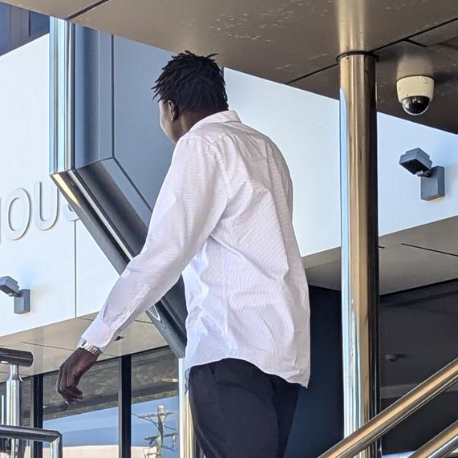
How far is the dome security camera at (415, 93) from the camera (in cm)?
401.2
